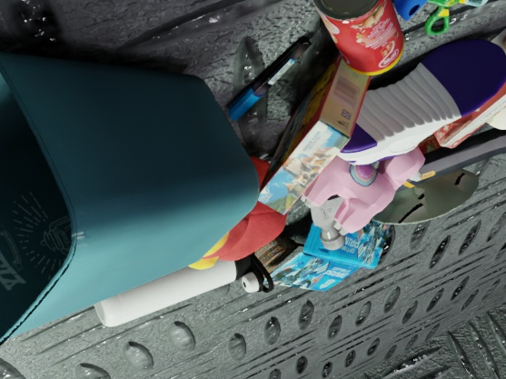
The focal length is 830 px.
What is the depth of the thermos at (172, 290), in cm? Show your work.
Edge pixels: (95, 309), (267, 271)
Actual span across the view: about 24.3 cm
Span in the image = sqrt((267 - 95)^2 + (309 - 271)^2) = 176 px
Depth = focal length * actual span / span in the image = 830 * 24.3 / 176 = 114.6 cm
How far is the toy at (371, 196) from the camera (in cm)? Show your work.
Edge pixels: (417, 147), (336, 231)
Actual span across the view: about 15.3 cm
Span in the image = sqrt((417 - 336)^2 + (231 - 147)^2) = 117 px
Depth = focal length * actual span / span in the image = 830 * 15.3 / 117 = 108.5 cm
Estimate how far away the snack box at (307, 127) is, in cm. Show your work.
Edge pixels: (360, 72), (264, 205)
Actual span across the view: about 17.4 cm
Span in the image = sqrt((360 - 264)^2 + (205 - 72)^2) = 164 px
Depth = focal length * actual span / span in the image = 830 * 17.4 / 164 = 88.1 cm
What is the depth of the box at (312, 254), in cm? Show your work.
Edge pixels: (257, 253), (387, 249)
Actual span across the view: about 20.9 cm
Span in the image = sqrt((387 - 257)^2 + (253 - 249)^2) = 130 px
Depth = focal length * actual span / span in the image = 830 * 20.9 / 130 = 133.4 cm
